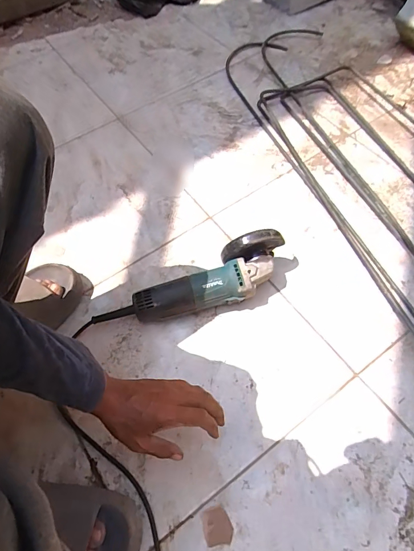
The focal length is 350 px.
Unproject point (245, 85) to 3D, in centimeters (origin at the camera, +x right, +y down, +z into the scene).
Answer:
(10.2, -49.8, 93.3)

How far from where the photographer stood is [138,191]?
0.763m

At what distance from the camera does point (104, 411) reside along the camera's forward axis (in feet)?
1.289

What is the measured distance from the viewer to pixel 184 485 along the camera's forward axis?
1.620 ft

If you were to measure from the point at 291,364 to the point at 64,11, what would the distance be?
1.408 metres

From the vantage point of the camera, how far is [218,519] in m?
0.470

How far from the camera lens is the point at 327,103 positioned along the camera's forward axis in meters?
0.883

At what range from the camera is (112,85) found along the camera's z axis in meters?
0.992

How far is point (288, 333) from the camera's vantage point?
23.53 inches

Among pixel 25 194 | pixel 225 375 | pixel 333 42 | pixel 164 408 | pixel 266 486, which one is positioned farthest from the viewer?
pixel 333 42

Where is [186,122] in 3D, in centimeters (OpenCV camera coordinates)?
(-5.0, -38.0, 88.3)

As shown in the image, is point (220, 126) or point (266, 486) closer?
point (266, 486)

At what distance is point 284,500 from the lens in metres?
0.476

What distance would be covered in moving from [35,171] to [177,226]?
15.20 inches

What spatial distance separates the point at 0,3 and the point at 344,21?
1.198m

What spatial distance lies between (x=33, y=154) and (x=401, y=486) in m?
0.610

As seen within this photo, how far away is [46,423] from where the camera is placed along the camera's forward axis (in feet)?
1.765

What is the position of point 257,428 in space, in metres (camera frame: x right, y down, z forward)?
(0.075, 0.229, 0.522)

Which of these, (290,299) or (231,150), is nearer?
(290,299)

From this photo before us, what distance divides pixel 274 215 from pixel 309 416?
1.244 ft

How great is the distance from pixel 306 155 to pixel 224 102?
27.2cm

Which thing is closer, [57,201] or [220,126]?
[57,201]

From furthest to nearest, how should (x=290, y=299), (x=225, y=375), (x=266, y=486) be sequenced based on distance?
(x=290, y=299), (x=225, y=375), (x=266, y=486)
